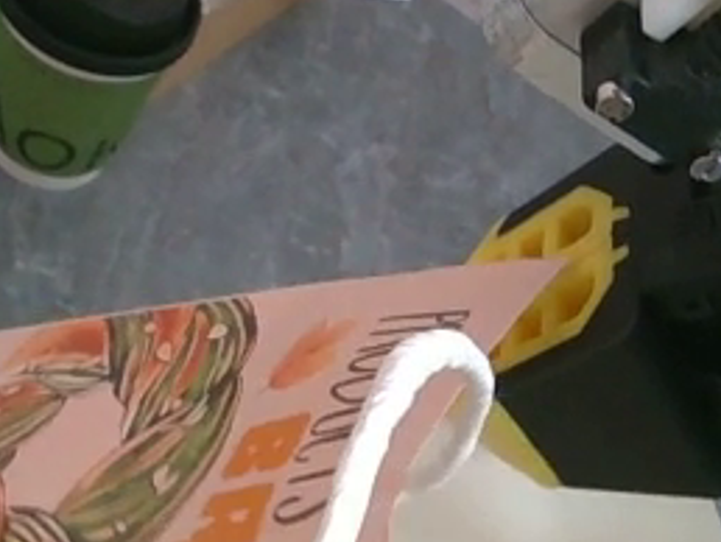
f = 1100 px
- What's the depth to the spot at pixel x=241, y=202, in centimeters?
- 56.8 cm from the camera.
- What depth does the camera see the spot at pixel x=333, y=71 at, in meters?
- Roughly 0.652 m from the viewpoint.
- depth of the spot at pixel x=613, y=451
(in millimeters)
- The spot at pixel x=613, y=451 sits about 224 mm away.
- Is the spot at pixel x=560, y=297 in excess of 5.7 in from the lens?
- yes
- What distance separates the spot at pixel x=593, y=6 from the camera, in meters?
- Roughly 0.154 m from the viewpoint.
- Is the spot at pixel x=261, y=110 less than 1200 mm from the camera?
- yes
